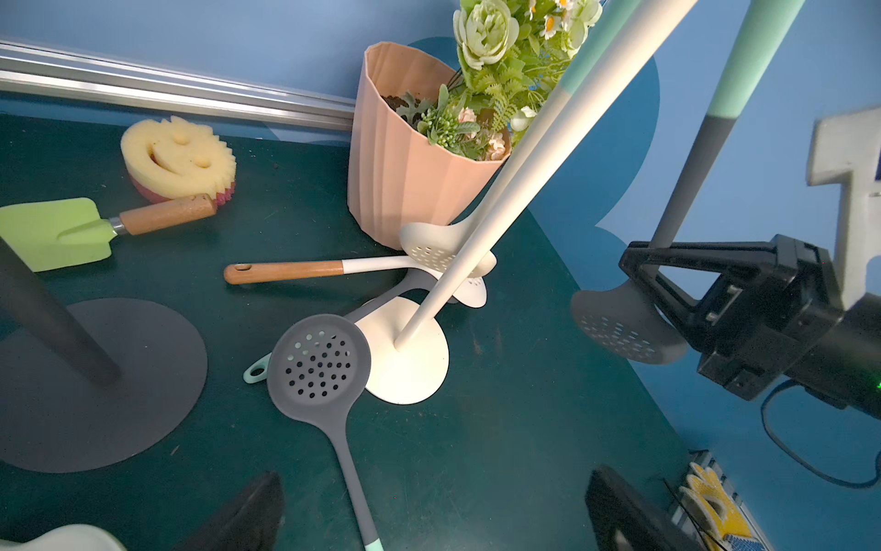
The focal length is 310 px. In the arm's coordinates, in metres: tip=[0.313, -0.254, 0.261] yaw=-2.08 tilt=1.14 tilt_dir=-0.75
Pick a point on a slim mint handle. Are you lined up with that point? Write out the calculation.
Slim mint handle: at (748, 54)
Where the gripper would land, going straight down: (309, 510)
Error right in the picture: about 0.113 m
Error up in the picture: about 0.162 m
Picture right, in the arm's axes = (cos(yaw), sin(yaw)) = (cos(-2.08), sin(-2.08)) = (-0.487, -0.873)
Picture up, in the arm's axes = (-sin(yaw), cos(yaw)) = (0.873, -0.487)
Move = error right * picture right + error up * picture up = 0.113 * (-0.487, -0.873) + 0.162 * (0.873, -0.487) = (0.086, -0.178) m
Goal = tip + move = (0.313, -0.254) + (0.086, -0.178) = (0.399, -0.432) m
Distance to move = sqrt(0.086^2 + (-0.178)^2) = 0.198 m
Lined up (within 0.02 m)? 0.198 >= 0.02, so no
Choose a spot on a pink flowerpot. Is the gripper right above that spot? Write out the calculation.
Pink flowerpot: at (411, 182)
Where the gripper would land, going straight down: (309, 510)
Error right in the picture: about 0.026 m
Error up in the picture: about 0.289 m
Picture right, in the arm's axes = (cos(yaw), sin(yaw)) = (cos(-2.08), sin(-2.08)) = (-0.487, -0.873)
Picture up, in the arm's axes = (-sin(yaw), cos(yaw)) = (0.873, -0.487)
Move = error right * picture right + error up * picture up = 0.026 * (-0.487, -0.873) + 0.289 * (0.873, -0.487) = (0.240, -0.163) m
Goal = tip + move = (0.313, -0.254) + (0.240, -0.163) = (0.553, -0.417) m
Distance to move = sqrt(0.240^2 + (-0.163)^2) = 0.290 m
Lined up (within 0.02 m)? 0.290 >= 0.02, so no
